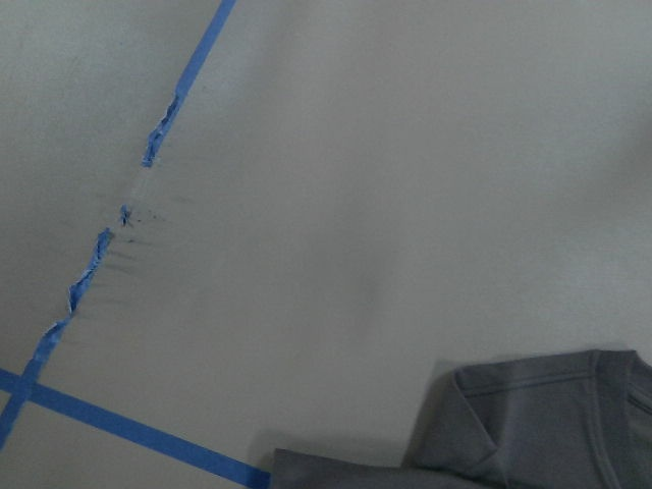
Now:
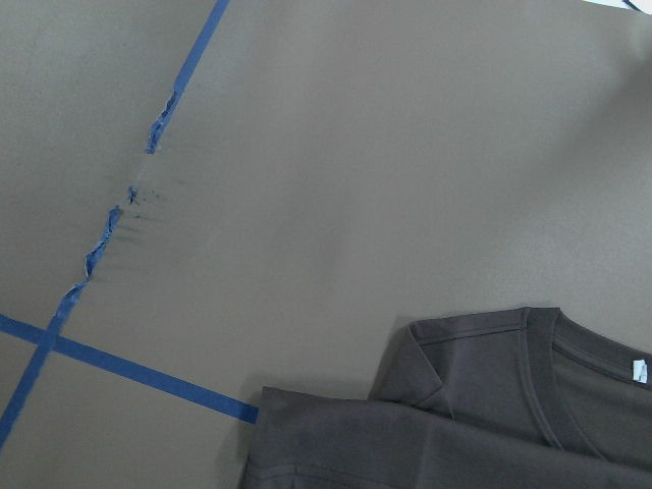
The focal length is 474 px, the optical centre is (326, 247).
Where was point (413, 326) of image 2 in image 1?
[457, 374]
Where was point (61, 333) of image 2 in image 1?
[39, 380]
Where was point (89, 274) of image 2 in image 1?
[73, 309]
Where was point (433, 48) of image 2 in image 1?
[473, 42]
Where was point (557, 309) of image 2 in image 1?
[633, 352]
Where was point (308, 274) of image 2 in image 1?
[329, 309]
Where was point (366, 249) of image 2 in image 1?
[398, 278]
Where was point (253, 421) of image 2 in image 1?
[263, 487]
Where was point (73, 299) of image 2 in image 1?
[54, 338]
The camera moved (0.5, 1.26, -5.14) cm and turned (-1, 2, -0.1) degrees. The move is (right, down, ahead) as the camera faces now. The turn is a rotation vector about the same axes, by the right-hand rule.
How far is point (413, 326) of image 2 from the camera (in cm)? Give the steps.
In image 1: (457, 374)
Lens distortion: small
With the camera's turn undone = (457, 374) rotated by (1, -2, 0.1) degrees = (439, 364)
Shift in y = 364 - 326 = 38 px
Pixels from centre = 364 - 247 = 117 px
Depth = (focal length * move down - pixels from centre * move ahead) / shift = (474 * 1.26 - 117 * (-5.14)) / 38 = (597.24 - (-601.38)) / 38 = 1198.62 / 38 = 31.5 cm
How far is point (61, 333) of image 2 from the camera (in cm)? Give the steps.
In image 1: (39, 380)
Lens distortion: small
With the camera's turn undone = (39, 380) rotated by (1, -2, 0.1) degrees = (17, 373)
Shift in x = 17 - 61 = -44 px
Pixels from centre = 17 - 326 = -309 px
Depth = (focal length * move right - pixels from centre * move ahead) / shift = (474 * 0.5 - (-309) * (-5.14)) / (-44) = (237 - 1588.26) / (-44) = -1351.26 / (-44) = 30.7 cm
